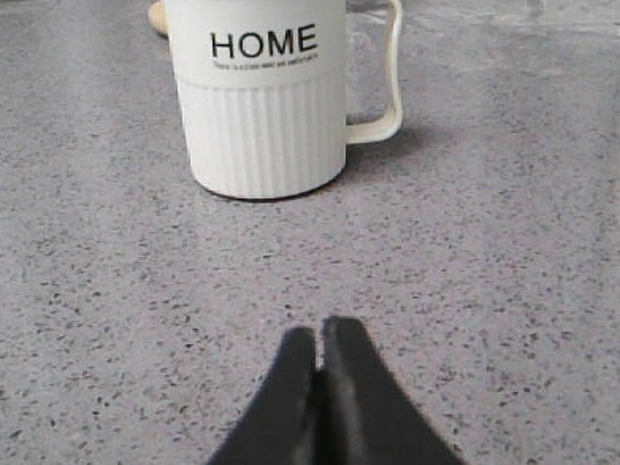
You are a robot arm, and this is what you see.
[request] Where along the depth axis is pixel (584, 454), counting from the camera? (Unit: millimeters) Reply in plain English.
[reply] Measured from the camera, pixel (584, 454) is 216 mm away.
[request] Tell me which of pixel (508, 457) and pixel (387, 172) is more distant from the lens. Reply in plain English.
[reply] Between pixel (387, 172) and pixel (508, 457), the one that lies farther from the camera is pixel (387, 172).
[request] Of pixel (395, 184) and pixel (367, 269), which lies nearer to the camera? Reply in plain English.
[reply] Looking at pixel (395, 184) and pixel (367, 269), what sits nearer the lens is pixel (367, 269).
[request] How much distance separates the camera from pixel (295, 227)? (Unit: millimeters) Reply in plain English.
[reply] The estimated depth of pixel (295, 227) from the camera is 332 mm.
[request] For this image, determine the depth of pixel (424, 42). (Unit: millimeters) Reply in plain English.
[reply] The camera sees pixel (424, 42) at a depth of 555 mm.
